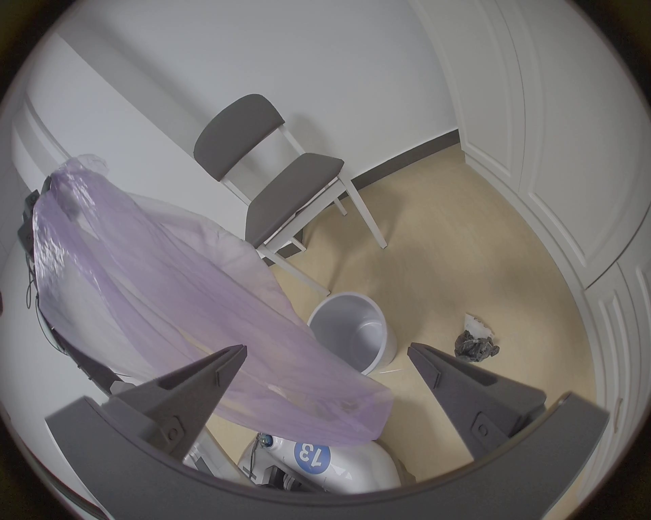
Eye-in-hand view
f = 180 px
<question>Is the camera closer to the surface at x=383, y=369 than to the surface at x=263, y=203?
A) No B) Yes</question>
<answer>B</answer>
<question>How far is the surface at x=413, y=312 away from the surface at x=374, y=323?
A) 14.1 cm B) 27.5 cm C) 7.3 cm</question>
<answer>A</answer>
<question>Am I right that the surface at x=374, y=323 is closer to the camera than the surface at x=302, y=194, or not?
A) Yes B) No</question>
<answer>B</answer>
<question>Report the point-to-point distance between the surface at x=350, y=147 and the surface at x=342, y=263.
A) 39.1 cm B) 103.1 cm C) 63.5 cm</question>
<answer>C</answer>
<question>What's the distance to the surface at x=413, y=312 from the camera position?
A) 30.7 cm B) 54.9 cm</question>
<answer>B</answer>
<question>Range to the surface at x=342, y=263?
A) 84.3 cm B) 125.2 cm</question>
<answer>A</answer>
<question>How far do you reckon the surface at x=302, y=194 is from the surface at x=263, y=203?
A) 84.1 cm B) 22.3 cm C) 43.3 cm</question>
<answer>B</answer>
